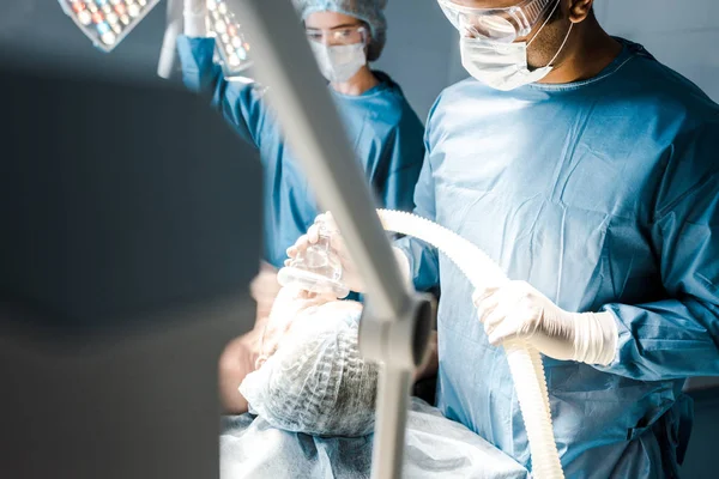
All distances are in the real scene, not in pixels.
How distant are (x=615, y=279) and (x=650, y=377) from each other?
19cm

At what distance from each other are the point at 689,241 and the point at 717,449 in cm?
115

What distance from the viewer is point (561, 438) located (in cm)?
142

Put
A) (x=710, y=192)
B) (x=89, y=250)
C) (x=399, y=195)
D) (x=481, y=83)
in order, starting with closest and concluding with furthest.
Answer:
1. (x=89, y=250)
2. (x=710, y=192)
3. (x=481, y=83)
4. (x=399, y=195)

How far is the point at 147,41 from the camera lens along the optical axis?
7.70ft

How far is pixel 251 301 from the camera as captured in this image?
33 centimetres

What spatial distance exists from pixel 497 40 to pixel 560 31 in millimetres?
127

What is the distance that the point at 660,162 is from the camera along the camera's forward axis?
4.30ft

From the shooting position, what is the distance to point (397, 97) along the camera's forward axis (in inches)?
85.3

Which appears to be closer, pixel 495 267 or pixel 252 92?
pixel 495 267

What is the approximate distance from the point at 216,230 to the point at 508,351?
3.52 ft

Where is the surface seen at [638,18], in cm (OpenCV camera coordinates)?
(80, -63, 202)

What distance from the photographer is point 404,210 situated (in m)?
2.03

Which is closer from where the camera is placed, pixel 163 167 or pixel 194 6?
pixel 163 167

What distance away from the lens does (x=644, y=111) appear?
54.0 inches

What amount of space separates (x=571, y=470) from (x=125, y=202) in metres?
1.35

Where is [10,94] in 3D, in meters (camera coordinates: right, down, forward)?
(-0.14, -0.06, 0.28)

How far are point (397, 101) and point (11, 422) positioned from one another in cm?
196

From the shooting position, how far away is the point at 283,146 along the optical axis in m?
2.21

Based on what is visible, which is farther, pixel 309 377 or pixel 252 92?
pixel 252 92

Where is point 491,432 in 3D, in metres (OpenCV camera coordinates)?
(0.28, 0.41, 1.49)

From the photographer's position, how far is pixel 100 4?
2.10 m

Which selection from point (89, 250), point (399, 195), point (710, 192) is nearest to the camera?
point (89, 250)
